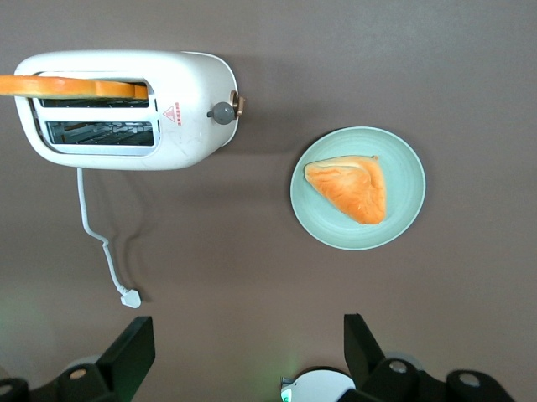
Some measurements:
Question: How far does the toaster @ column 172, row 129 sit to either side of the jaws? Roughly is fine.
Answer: Should be 10 cm left.

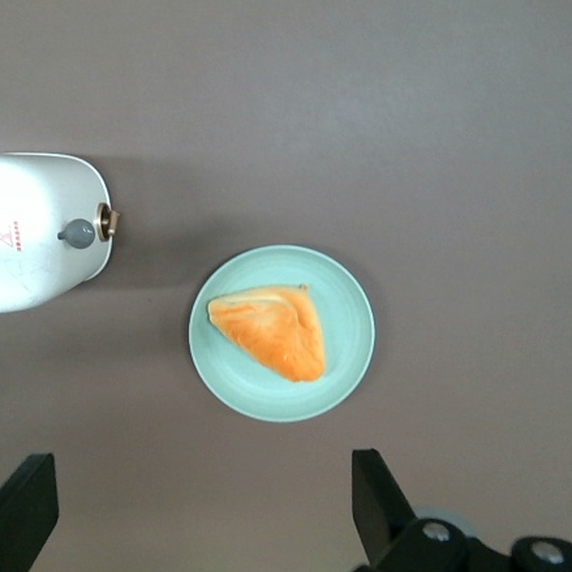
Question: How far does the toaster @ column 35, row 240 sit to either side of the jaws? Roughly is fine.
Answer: Should be 15 cm left.

